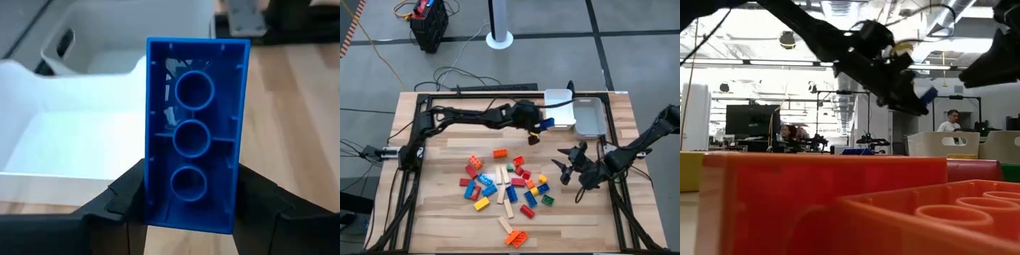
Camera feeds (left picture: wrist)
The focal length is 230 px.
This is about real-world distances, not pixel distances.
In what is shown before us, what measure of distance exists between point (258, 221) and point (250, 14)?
0.38 m

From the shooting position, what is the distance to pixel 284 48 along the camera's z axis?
349 millimetres

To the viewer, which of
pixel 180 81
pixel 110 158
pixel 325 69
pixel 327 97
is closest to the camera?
pixel 180 81

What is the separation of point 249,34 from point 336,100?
14.7 cm

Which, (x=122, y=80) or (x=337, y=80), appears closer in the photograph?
(x=122, y=80)

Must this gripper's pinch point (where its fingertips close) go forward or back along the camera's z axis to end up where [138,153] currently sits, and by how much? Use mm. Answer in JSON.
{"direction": "forward", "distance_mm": 139}

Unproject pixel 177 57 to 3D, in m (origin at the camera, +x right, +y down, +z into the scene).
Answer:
(0.002, -0.023, 0.077)

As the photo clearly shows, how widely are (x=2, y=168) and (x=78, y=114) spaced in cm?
10.1

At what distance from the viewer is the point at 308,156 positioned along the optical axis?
0.24 meters

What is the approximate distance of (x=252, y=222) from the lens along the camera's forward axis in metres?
0.07

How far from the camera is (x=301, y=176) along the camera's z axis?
0.23m

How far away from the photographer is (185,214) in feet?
0.26

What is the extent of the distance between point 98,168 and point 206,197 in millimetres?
184

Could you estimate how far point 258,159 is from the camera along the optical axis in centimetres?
24.0

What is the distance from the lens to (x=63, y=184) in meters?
0.16

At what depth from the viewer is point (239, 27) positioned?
0.35m

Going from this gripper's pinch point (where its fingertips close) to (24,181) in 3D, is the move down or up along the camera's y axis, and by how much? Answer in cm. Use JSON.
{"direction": "down", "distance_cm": 1.9}

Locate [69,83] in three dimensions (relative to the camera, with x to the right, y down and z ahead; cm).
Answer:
(-11.3, -5.0, 25.4)

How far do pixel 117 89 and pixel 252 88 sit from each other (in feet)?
0.57

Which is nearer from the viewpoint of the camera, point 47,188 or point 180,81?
point 180,81

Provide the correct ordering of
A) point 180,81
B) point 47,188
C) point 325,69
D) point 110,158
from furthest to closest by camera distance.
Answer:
point 325,69 → point 110,158 → point 47,188 → point 180,81

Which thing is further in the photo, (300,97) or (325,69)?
(325,69)

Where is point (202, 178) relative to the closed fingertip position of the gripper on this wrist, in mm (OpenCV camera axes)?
(5, -2, -29)

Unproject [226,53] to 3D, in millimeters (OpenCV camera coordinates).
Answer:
(18, -24, 76)

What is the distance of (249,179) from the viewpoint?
0.266 ft

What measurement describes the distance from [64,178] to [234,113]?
127 millimetres

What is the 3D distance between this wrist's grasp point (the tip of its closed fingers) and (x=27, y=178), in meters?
0.12
